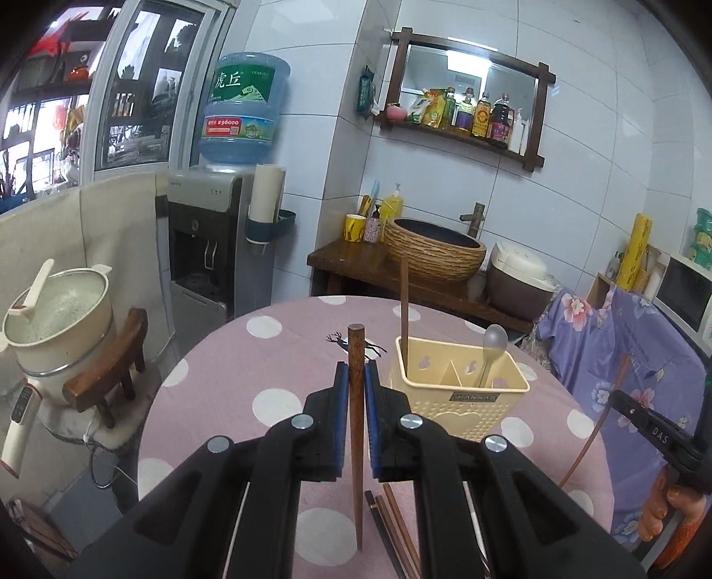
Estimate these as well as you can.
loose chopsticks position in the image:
(392,525)
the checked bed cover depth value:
no checked bed cover in view
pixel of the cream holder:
(463,401)
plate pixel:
no plate visible
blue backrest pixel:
no blue backrest in view
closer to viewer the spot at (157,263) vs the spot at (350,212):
the spot at (157,263)
